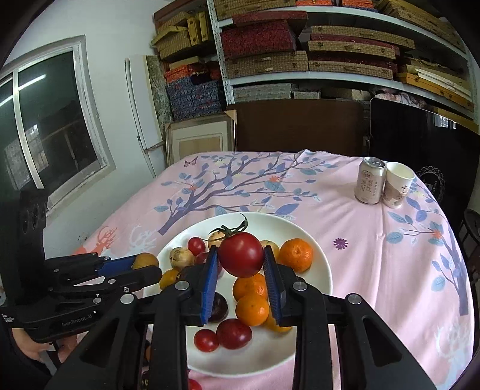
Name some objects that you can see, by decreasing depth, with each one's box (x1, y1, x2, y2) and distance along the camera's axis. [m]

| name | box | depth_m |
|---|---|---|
| wooden picture frame | [165, 110, 236, 166] | 1.224 |
| silver drink can | [354, 157, 386, 204] | 0.317 |
| white paper cup | [382, 162, 415, 208] | 0.275 |
| red cherry tomato | [194, 329, 219, 352] | 0.159 |
| white plate | [144, 212, 332, 378] | 0.157 |
| red cherry tomato | [216, 319, 252, 350] | 0.156 |

